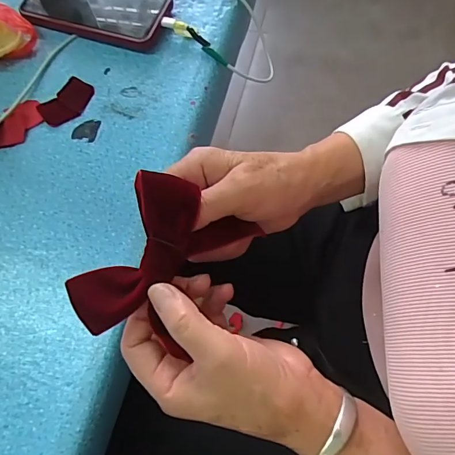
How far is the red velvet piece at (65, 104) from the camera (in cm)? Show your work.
Edge pixels: (45, 121), (89, 84)
Physical size ~ 6.0 cm
Size in the image = sqrt((89 - 45)**2 + (121 - 84)**2) = 57 px
Focal length ~ 420 px
Depth = focal length * physical size / size in the image = 420 * 6.0 / 57 = 44.2 cm
